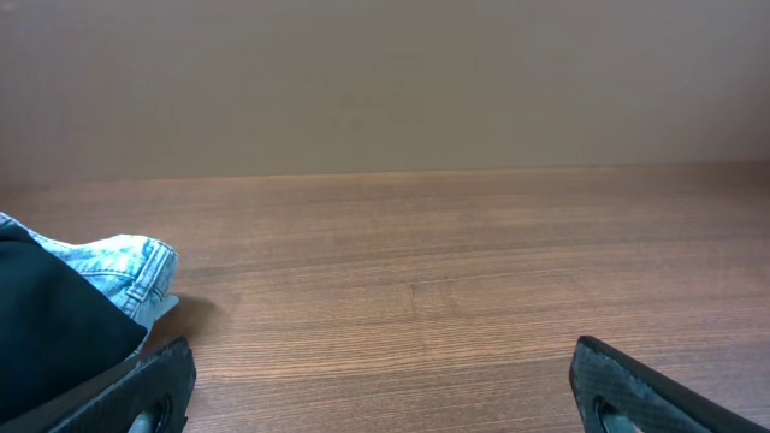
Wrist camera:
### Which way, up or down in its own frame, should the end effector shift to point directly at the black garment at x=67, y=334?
Shift down.

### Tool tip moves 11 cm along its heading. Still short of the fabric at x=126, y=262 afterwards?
Yes

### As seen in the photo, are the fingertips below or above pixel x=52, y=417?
In the photo, the fingertips are above pixel x=52, y=417.

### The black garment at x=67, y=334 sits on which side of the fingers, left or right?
Should be left.

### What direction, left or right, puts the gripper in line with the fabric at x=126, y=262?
My answer: left.

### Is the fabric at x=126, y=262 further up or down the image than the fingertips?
The fabric at x=126, y=262 is further up in the image.

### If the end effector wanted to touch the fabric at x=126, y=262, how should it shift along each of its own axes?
Move the gripper 19.6 cm left, 8.8 cm down and 17.8 cm forward.

